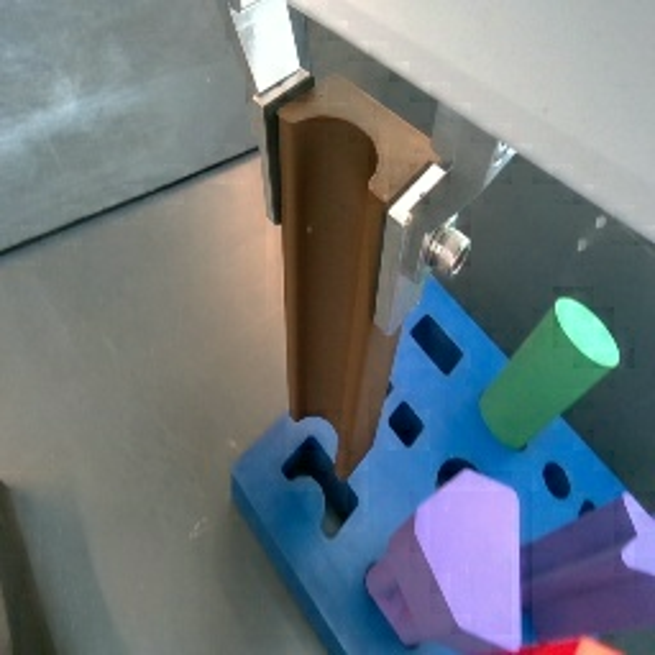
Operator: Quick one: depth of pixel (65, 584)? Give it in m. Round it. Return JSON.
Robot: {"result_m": 0.27}
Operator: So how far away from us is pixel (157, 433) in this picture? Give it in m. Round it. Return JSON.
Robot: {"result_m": 0.32}
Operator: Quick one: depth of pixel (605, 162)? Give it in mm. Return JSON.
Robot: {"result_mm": 64}
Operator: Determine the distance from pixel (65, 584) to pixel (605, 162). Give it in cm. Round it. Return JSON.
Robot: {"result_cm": 34}
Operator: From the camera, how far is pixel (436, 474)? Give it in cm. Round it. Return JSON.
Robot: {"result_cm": 30}
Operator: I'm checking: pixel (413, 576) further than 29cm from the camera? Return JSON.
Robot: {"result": false}
